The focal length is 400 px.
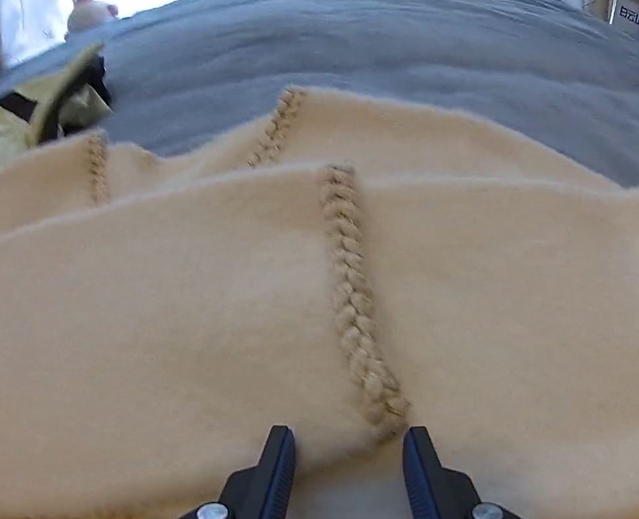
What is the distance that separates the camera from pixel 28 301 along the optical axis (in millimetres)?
158

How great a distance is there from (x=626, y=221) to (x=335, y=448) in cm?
18.4

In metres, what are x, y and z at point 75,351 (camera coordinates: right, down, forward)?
(-0.101, 0.033, 0.139)

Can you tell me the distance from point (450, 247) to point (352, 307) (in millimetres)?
52

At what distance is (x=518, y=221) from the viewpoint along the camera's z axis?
0.552 feet

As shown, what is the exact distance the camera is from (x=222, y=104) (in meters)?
0.309

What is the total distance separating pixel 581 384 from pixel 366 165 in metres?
0.147

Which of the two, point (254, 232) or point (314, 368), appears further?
point (254, 232)

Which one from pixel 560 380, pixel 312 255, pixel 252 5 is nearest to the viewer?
pixel 560 380

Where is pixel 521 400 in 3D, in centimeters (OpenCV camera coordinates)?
(6.8, 4.5, 11.5)

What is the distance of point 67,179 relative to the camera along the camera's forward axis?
236 mm

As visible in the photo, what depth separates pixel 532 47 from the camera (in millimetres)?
363

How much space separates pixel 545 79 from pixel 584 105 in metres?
0.050

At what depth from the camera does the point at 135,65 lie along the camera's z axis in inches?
16.59

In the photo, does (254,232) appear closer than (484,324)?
No

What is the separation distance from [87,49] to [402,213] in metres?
0.374

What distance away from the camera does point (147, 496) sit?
10.3 cm

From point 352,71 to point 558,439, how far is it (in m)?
0.321

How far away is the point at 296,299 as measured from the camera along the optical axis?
14.7 cm

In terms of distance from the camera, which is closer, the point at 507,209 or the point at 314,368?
the point at 314,368

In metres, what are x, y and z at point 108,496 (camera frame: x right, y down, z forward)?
(-0.072, 0.074, 0.102)

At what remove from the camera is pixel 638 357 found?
115 millimetres

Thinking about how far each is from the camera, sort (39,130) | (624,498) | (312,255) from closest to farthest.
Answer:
(624,498)
(312,255)
(39,130)
